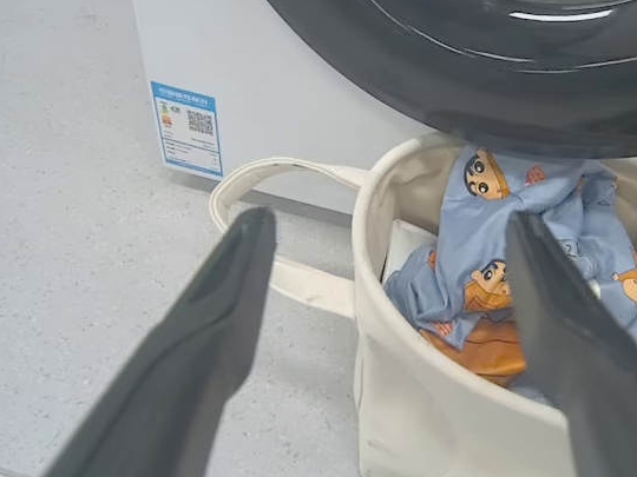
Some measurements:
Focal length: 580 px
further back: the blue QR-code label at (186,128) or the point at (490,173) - The blue QR-code label at (186,128)
